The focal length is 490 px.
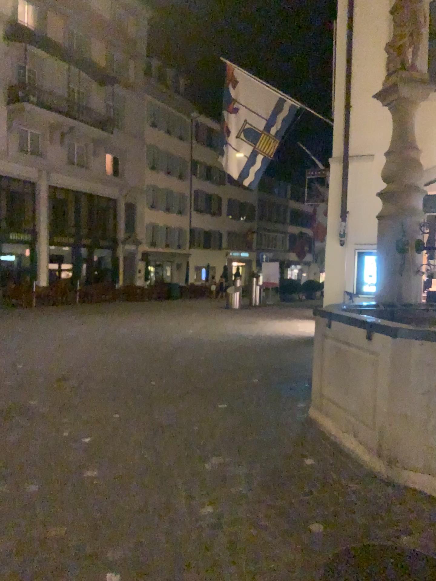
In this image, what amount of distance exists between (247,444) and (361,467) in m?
0.95

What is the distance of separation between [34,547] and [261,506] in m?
1.39

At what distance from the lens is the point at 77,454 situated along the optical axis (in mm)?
3988

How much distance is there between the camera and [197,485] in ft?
11.4

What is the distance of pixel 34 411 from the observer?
15.7 feet

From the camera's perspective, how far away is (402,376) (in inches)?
135

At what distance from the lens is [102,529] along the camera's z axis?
2.92 meters

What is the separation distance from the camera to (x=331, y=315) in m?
4.55

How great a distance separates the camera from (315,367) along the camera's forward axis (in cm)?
482

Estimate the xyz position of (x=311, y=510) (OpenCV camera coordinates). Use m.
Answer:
(0.60, 1.45, 3.12)

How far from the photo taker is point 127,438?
4305 millimetres

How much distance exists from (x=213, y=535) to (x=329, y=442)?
1.63 metres

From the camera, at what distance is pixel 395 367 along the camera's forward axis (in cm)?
350

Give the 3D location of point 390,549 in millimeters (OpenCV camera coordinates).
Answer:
(960, 1467, 2699)

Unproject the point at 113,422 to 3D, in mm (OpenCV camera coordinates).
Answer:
(-981, 1309, 4625)
